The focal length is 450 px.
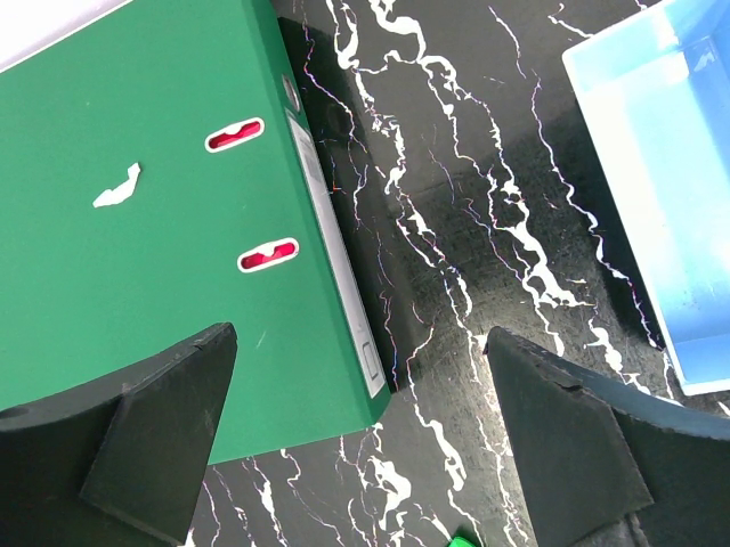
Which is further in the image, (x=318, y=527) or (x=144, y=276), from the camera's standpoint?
(x=318, y=527)

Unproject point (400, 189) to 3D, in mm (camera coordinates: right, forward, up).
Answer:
(25, 322, 64)

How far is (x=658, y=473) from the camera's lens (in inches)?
2.54

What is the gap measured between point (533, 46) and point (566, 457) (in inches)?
10.58

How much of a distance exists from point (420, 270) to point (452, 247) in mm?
28

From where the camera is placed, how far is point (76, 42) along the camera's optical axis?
1.008 feet

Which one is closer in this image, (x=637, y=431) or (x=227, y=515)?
(x=637, y=431)

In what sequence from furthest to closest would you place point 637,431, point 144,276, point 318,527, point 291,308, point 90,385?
point 318,527 > point 144,276 > point 291,308 > point 90,385 > point 637,431

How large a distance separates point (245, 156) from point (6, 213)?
193 mm

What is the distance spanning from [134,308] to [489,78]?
282mm

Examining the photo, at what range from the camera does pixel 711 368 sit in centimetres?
20.2

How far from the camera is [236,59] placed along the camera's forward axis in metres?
0.28

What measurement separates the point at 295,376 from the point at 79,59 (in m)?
0.27

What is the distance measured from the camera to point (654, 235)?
0.26m

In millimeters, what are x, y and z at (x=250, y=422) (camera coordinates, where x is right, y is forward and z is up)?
(-73, 278, -91)

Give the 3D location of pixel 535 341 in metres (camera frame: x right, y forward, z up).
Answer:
(0.110, 0.290, -0.042)

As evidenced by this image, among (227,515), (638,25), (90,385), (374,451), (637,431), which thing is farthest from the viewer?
(227,515)

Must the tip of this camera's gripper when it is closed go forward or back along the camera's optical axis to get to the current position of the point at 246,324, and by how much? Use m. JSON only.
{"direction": "forward", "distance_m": 0.128}

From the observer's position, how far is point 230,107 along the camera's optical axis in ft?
0.92

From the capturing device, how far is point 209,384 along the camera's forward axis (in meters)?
0.13

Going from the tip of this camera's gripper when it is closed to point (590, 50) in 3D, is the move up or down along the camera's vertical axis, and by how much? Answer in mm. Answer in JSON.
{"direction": "up", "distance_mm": 127}

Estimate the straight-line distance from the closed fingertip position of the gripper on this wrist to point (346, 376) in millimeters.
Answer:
122

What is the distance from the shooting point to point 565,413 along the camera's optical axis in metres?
0.09

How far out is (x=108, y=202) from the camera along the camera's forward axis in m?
0.30

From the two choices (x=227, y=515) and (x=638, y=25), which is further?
(x=227, y=515)

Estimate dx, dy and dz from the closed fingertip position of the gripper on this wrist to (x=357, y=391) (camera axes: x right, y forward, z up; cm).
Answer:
(-0.3, 11.5, -4.8)

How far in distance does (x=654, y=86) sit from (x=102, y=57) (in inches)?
13.85
